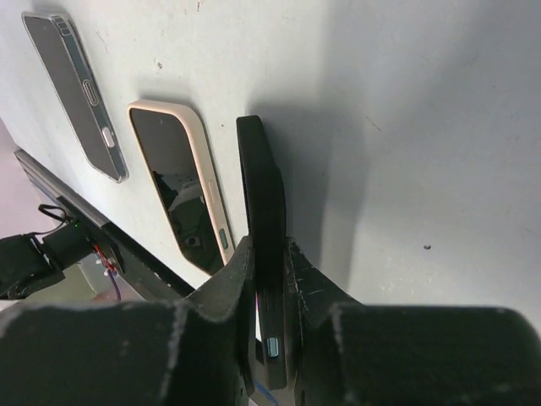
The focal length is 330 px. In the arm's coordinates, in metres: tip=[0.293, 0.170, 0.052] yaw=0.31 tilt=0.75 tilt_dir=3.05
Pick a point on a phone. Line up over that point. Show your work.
Phone: at (51, 31)
Where the gripper would land: (317, 206)
Gap right in the picture ≈ -0.240 m
Gap up in the picture ≈ 0.064 m
Picture right, in the arm's axes = (cos(yaw), sin(yaw)) = (cos(0.31), sin(0.31)) = (0.952, 0.305)
Picture up, in the arm's axes = (-sin(yaw), cos(yaw)) = (-0.305, 0.952)
Move = gap right · picture right + gap up · picture up = -0.240 · (0.952, 0.305) + 0.064 · (-0.305, 0.952) = (-0.248, -0.012) m
Target = tip + move = (0.293, 0.170) + (-0.248, -0.012) = (0.045, 0.158) m
Distance to move = √((-0.248)² + (-0.012)²) = 0.248 m
Lined up to begin with (within 0.02 m)? 0.248 ≥ 0.02, so no
